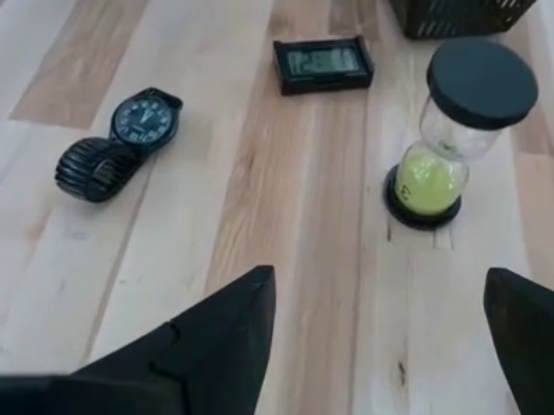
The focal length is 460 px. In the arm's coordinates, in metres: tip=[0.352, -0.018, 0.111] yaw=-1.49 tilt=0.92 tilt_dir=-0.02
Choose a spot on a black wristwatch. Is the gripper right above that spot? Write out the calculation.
Black wristwatch: pixel (100, 163)
Where the gripper would land: (324, 386)
Offset right in the picture ≈ -0.120 m
Offset up in the picture ≈ 0.100 m
Picture right, in the arm's axes = (cos(yaw), sin(yaw)) = (cos(-1.49), sin(-1.49)) = (0.081, -0.997)
Picture up, in the arm's axes = (-sin(yaw), cos(yaw)) = (0.997, 0.081)
Move = offset right · picture right + offset up · picture up = -0.120 · (0.081, -0.997) + 0.100 · (0.997, 0.081) = (0.090, 0.128) m
Target = tip + move = (0.352, -0.018) + (0.090, 0.128) = (0.442, 0.110) m
Length of the move = √(0.090² + 0.128²) = 0.156 m
Lined up (within 0.02 m)? 0.156 ≥ 0.02, so no
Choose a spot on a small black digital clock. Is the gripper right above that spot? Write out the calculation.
Small black digital clock: pixel (320, 66)
Where the gripper would land: (324, 386)
Offset right in the picture ≈ -0.009 m
Offset up in the picture ≈ 0.195 m
Picture right, in the arm's axes = (cos(yaw), sin(yaw)) = (cos(-1.49), sin(-1.49)) = (0.081, -0.997)
Picture up, in the arm's axes = (-sin(yaw), cos(yaw)) = (0.997, 0.081)
Move = offset right · picture right + offset up · picture up = -0.009 · (0.081, -0.997) + 0.195 · (0.997, 0.081) = (0.194, 0.025) m
Target = tip + move = (0.352, -0.018) + (0.194, 0.025) = (0.546, 0.007) m
Length of the move = √(0.194² + 0.025²) = 0.196 m
Lined up (within 0.02 m)? 0.196 ≥ 0.02, so no
